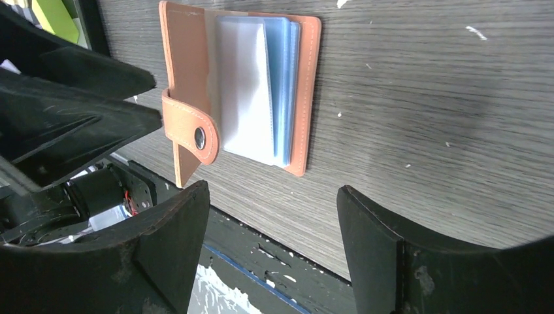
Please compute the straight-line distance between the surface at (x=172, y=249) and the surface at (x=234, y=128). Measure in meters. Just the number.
0.13
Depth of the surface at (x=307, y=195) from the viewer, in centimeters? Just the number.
21
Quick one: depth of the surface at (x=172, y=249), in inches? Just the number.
4
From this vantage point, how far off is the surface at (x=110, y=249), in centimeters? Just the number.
6
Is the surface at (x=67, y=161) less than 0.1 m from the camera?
no
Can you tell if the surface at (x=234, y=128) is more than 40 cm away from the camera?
no
